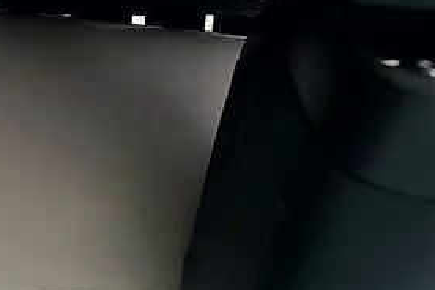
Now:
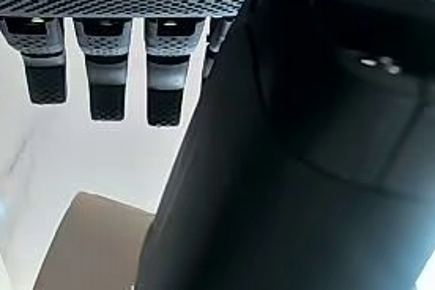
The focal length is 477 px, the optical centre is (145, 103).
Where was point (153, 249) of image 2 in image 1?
on the gripper
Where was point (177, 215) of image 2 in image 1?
on the gripper
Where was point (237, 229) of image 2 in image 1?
on the gripper
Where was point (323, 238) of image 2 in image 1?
on the gripper
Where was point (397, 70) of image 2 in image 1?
on the gripper
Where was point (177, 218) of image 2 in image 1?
on the gripper
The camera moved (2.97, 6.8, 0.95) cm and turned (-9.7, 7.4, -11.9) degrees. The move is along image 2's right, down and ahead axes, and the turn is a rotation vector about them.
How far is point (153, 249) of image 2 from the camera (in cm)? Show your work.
Match in image 1: it moves with the camera, so can't triangulate
Estimated depth ≈ 8.4 cm
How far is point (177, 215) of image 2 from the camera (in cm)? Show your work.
Match in image 1: it moves with the camera, so can't triangulate
Estimated depth ≈ 7.5 cm
